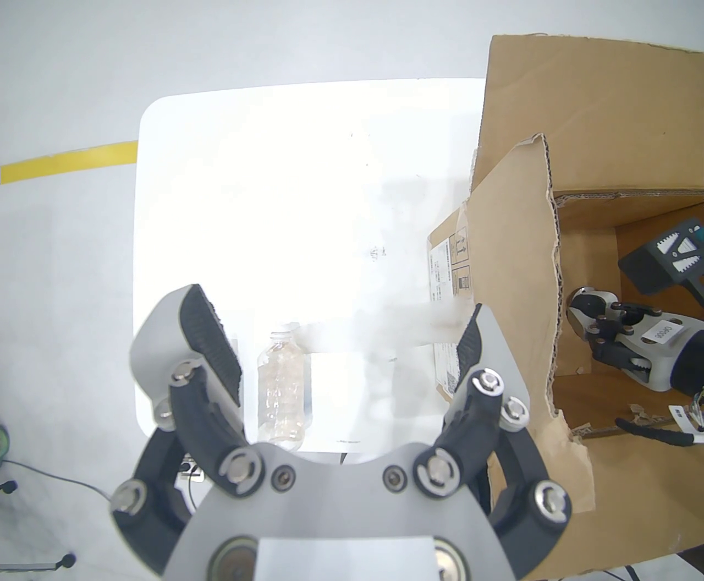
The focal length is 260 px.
1. What's the extra depth of the surface at (86, 266) beyond the surface at (234, 176)?
(A) 22 cm
(B) 13 cm
(C) 38 cm
(D) 66 cm
(D)
2. What's the extra depth of the surface at (125, 171) beyond the surface at (536, 124)?
(A) 52 cm
(B) 87 cm
(B)
3. What's the extra depth of the surface at (597, 236) beyond the surface at (524, 215)?
(A) 10 cm
(B) 15 cm
(C) 37 cm
(D) 24 cm
(D)
4. How far does the camera sit from the surface at (372, 45)?
(A) 102 cm
(B) 17 cm
(C) 56 cm
(D) 30 cm
(A)
5. Estimate the distance that separates the surface at (524, 215) and the surface at (125, 171).
(A) 256 cm
(B) 148 cm
(B)
6. What distance separates the surface at (234, 176) from the surface at (597, 236)?
(A) 33 cm
(B) 59 cm
(B)
